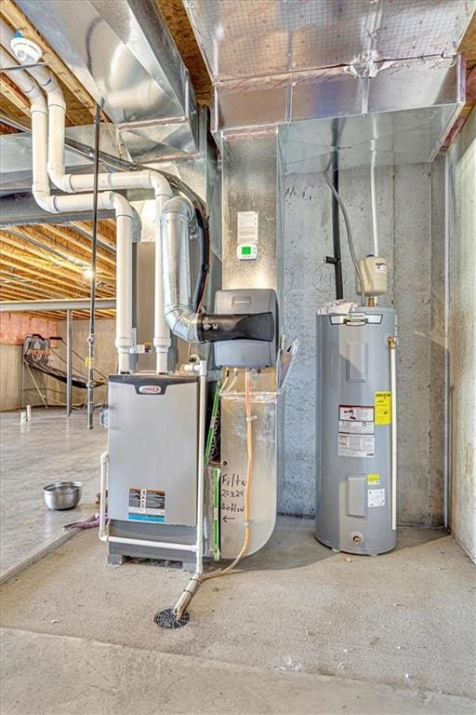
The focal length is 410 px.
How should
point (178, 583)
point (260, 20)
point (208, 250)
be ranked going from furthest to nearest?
point (208, 250) > point (178, 583) > point (260, 20)

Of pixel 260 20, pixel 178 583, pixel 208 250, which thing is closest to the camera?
pixel 260 20

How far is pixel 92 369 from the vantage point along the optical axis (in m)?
2.18

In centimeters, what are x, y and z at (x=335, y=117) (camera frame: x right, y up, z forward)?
(51, 127, 216)

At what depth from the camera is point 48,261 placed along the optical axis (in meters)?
6.13

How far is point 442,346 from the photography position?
2.77m

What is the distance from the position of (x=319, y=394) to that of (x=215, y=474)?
819mm

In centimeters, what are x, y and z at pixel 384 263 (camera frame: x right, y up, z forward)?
(89, 57, 249)

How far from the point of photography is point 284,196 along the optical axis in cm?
296

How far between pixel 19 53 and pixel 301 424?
257 centimetres

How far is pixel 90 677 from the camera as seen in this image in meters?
1.43

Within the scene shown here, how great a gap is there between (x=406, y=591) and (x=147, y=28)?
2.74m

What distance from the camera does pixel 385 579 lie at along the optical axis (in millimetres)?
2061

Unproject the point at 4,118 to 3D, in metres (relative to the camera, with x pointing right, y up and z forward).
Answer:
(-1.29, 1.32, 2.26)

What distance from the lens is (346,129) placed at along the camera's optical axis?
231cm

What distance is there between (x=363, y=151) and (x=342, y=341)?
4.04ft

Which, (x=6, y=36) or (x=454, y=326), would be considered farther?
(x=454, y=326)

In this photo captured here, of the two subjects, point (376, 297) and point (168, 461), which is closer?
point (168, 461)

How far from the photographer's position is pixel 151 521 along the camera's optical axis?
2180 mm

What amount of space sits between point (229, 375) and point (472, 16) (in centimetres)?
193

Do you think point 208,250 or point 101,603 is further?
point 208,250

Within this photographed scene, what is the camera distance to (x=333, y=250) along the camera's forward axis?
9.48ft

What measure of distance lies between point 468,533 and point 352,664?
1245mm
